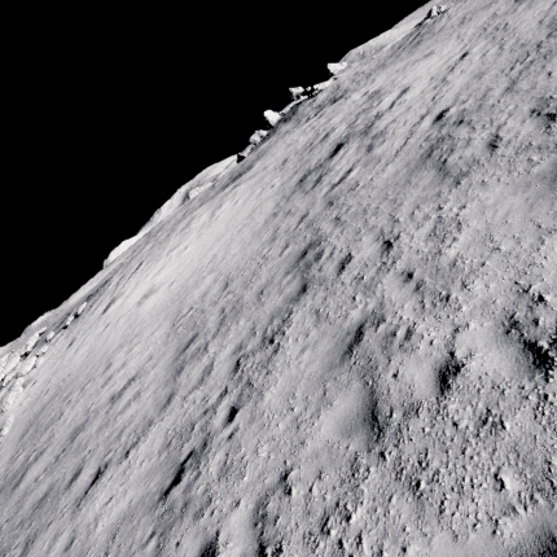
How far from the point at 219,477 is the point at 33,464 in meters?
8.66

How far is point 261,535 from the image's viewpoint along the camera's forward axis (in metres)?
5.79

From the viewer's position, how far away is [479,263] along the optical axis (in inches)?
262

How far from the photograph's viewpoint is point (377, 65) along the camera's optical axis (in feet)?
112

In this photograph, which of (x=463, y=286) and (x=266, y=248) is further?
(x=266, y=248)

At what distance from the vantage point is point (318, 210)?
12.9m

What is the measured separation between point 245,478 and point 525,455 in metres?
3.93

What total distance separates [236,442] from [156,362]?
5.53m

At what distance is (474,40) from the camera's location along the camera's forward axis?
1664 centimetres

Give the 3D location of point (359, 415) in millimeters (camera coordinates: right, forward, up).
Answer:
(1101, 6106, -1855)

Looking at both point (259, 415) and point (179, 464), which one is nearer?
point (259, 415)

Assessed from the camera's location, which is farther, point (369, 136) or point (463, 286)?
point (369, 136)

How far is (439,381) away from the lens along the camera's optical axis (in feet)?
18.5

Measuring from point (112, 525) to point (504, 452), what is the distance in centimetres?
700

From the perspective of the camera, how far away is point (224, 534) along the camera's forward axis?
6.20 m

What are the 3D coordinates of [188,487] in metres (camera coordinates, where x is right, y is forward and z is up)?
(-1.56, 7.43, -3.49)

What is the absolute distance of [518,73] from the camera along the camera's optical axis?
35.4ft

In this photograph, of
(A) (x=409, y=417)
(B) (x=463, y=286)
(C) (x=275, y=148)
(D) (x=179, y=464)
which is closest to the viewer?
(A) (x=409, y=417)

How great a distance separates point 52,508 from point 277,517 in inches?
278

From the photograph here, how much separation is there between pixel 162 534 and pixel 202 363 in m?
3.88

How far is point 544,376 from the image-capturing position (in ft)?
15.8

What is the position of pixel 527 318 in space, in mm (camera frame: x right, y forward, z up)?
(3082, 5433, -452)

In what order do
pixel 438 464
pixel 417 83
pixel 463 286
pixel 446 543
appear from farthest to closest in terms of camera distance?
pixel 417 83 → pixel 463 286 → pixel 438 464 → pixel 446 543
